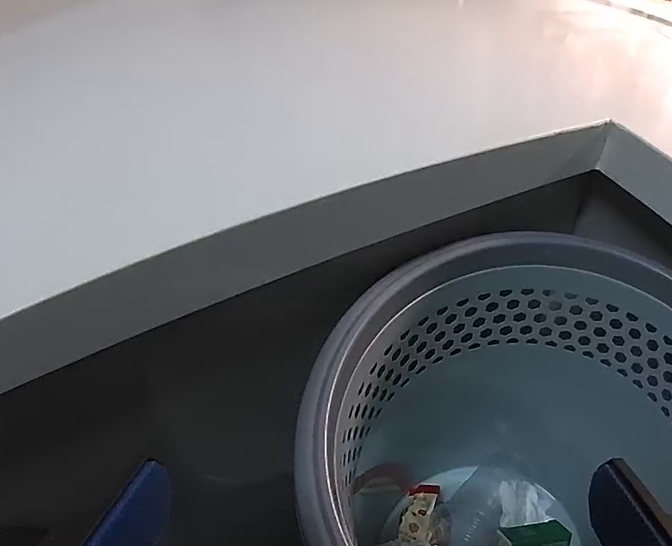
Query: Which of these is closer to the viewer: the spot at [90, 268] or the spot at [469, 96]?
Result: The spot at [90, 268]
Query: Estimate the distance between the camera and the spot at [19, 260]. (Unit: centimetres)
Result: Approximately 19.1 cm
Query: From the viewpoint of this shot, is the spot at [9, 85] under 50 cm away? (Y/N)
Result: Y
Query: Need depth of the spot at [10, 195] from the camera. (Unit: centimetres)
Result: Approximately 22.6 cm
